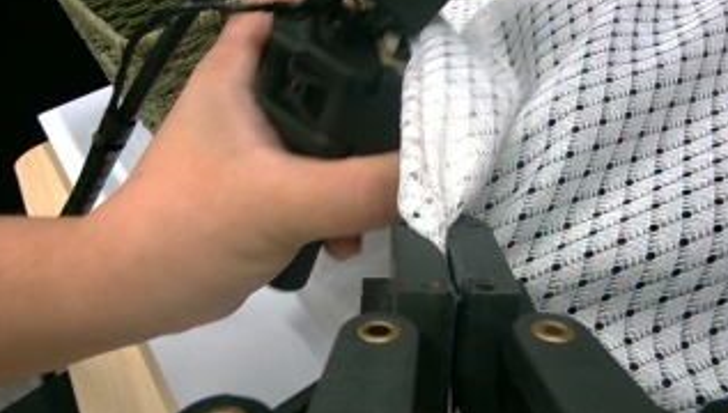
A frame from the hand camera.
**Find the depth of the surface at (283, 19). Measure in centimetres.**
Roughly 14.6 cm

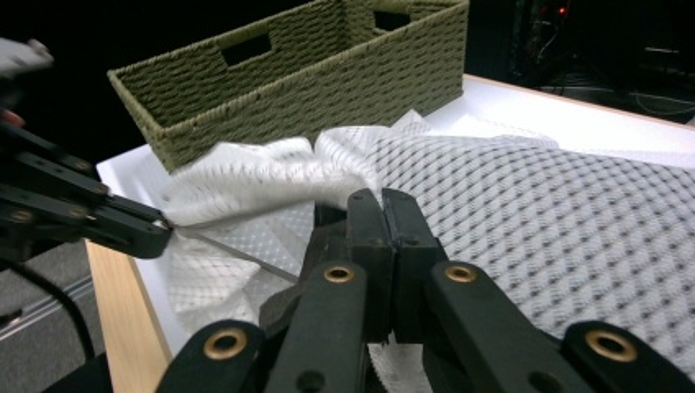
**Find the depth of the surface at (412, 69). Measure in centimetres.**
Roughly 42.0 cm

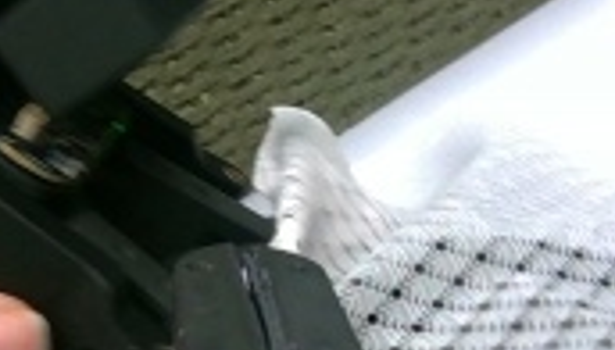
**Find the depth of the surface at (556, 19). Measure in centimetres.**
Roughly 45.2 cm

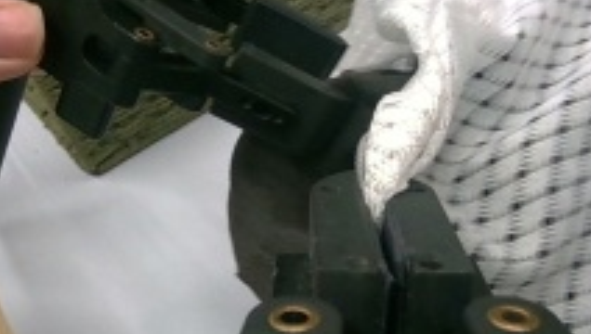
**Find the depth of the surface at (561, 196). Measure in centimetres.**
Roughly 14.7 cm

